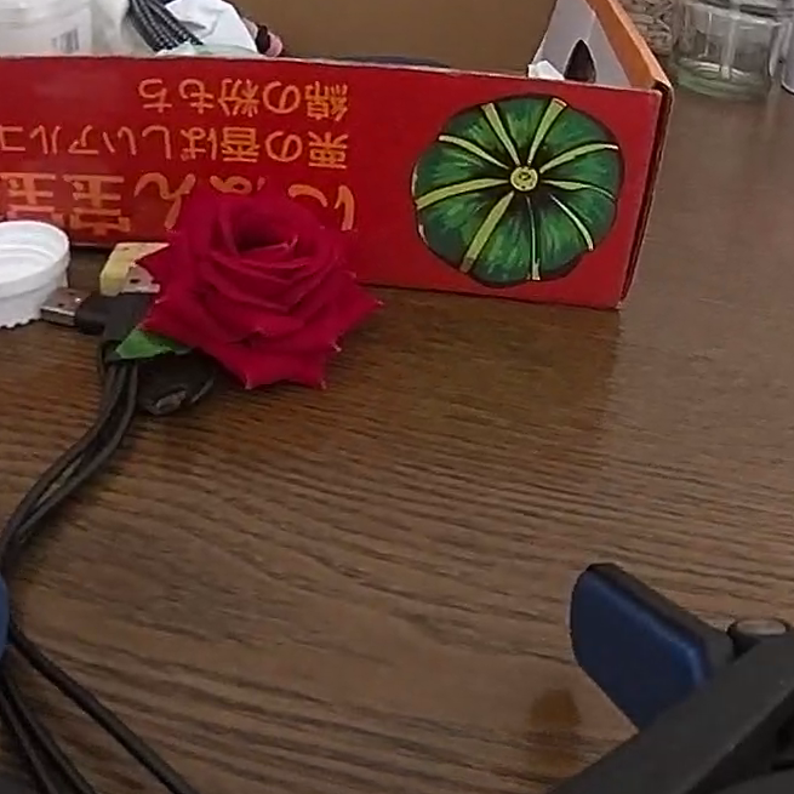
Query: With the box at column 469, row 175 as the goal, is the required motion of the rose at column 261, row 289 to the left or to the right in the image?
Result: right
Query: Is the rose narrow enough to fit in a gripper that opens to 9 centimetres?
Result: yes
